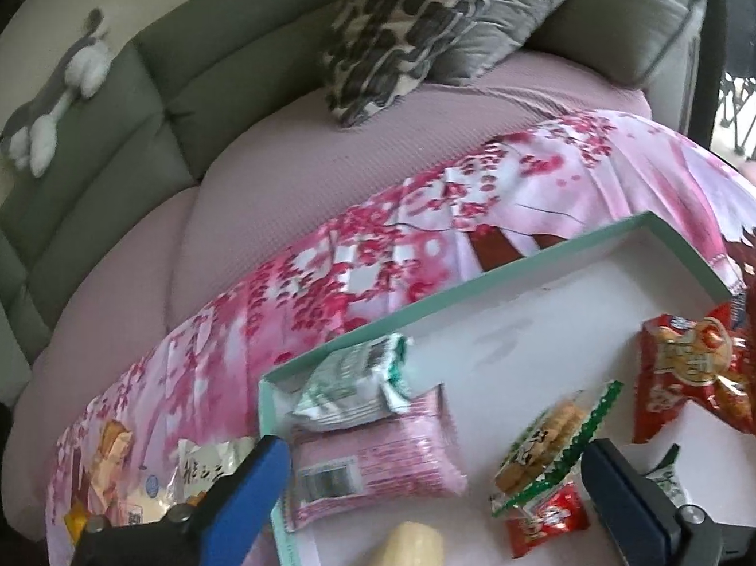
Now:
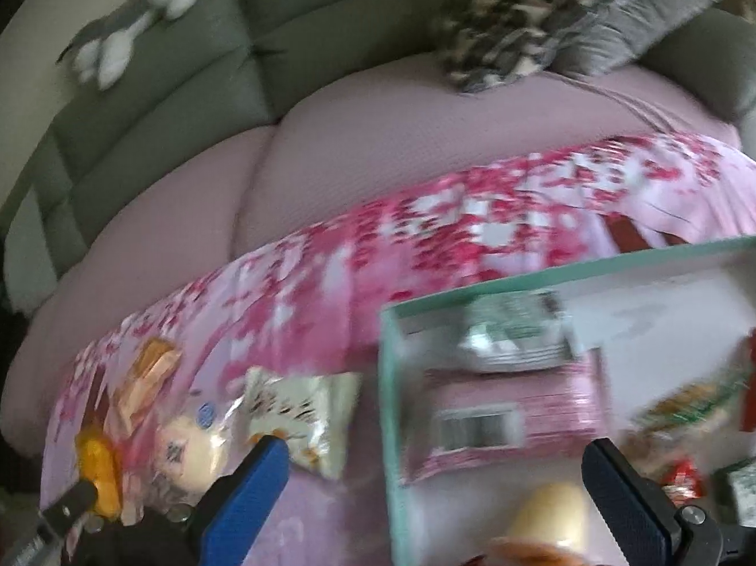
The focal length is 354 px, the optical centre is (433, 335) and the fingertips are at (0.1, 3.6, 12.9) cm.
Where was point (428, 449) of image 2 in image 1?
[298, 501]
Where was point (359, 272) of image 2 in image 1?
[251, 339]
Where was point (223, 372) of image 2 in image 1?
[165, 445]
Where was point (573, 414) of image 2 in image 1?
[410, 459]
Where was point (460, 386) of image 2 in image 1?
[311, 445]
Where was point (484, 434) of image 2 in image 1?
[333, 486]
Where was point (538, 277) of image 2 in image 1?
[390, 320]
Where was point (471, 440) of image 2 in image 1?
[324, 492]
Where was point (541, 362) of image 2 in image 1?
[366, 417]
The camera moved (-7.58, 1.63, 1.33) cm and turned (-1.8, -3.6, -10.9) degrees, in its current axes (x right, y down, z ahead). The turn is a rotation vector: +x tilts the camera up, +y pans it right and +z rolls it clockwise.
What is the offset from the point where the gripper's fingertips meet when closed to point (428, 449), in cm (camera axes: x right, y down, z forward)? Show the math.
In image 1: (298, 501)
Lens distortion: too large to triangulate
Depth ≈ 15.9 cm
Right of the camera ≈ -0.2 cm
Down from the camera ≈ 5.3 cm
From the fingertips = (right, down, depth) - fingertips = (-0.2, 5.3, 15.9) - (0.1, 3.6, 12.9) = (-0.3, 1.7, 3.0) cm
Would closing now pinch that exact spot? no
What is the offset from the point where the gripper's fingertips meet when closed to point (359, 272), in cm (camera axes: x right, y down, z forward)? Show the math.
In image 1: (251, 339)
Lens distortion: too large to triangulate
Depth ≈ 26.6 cm
Right of the camera ≈ -5.7 cm
Down from the camera ≈ -4.9 cm
From the fingertips = (right, down, depth) - fingertips = (-5.7, -4.9, 26.6) - (0.1, 3.6, 12.9) = (-5.8, -8.5, 13.7) cm
Would closing now pinch that exact spot? no
